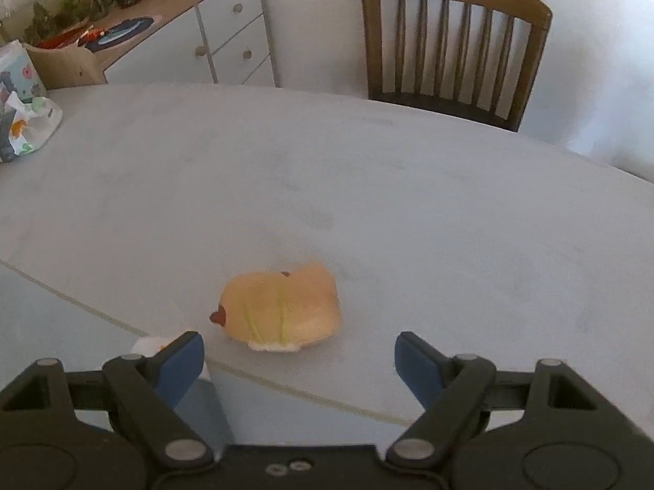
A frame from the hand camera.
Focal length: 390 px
Measured from the camera, the yellow bun-shaped toy at 270,311 is 21.5 centimetres away.
Side to side, the width of the yellow bun-shaped toy at 270,311 is about 4.7 centimetres.
